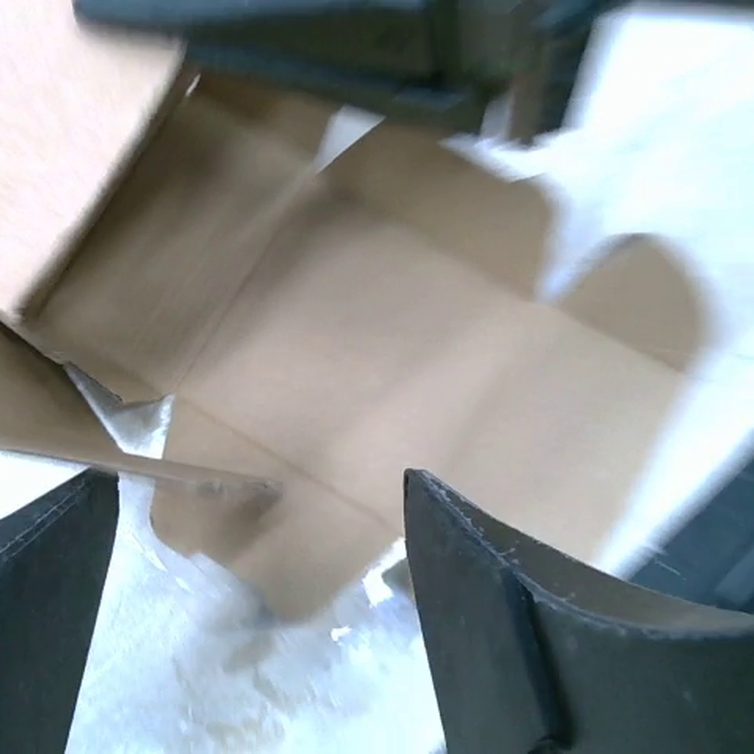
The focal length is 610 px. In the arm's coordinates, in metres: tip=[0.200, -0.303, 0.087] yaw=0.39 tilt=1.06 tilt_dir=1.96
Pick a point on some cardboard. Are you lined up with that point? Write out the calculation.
Cardboard: pixel (343, 329)
Going straight down, the gripper lands at: (264, 494)
Error right in the picture: about 0.029 m
Error up in the picture: about 0.063 m
Picture right, in the arm's axes = (cos(yaw), sin(yaw)) = (cos(0.39), sin(0.39)) = (0.925, 0.380)
Picture up, in the arm's axes = (-sin(yaw), cos(yaw)) = (-0.380, 0.925)
Move = error right * picture right + error up * picture up = 0.029 * (0.925, 0.380) + 0.063 * (-0.380, 0.925) = (0.003, 0.069) m
Goal = tip + move = (0.200, -0.303) + (0.003, 0.069) = (0.203, -0.234) m
Distance to move = sqrt(0.003^2 + 0.069^2) = 0.069 m
Lined up (within 0.02 m)? 0.069 >= 0.02, so no
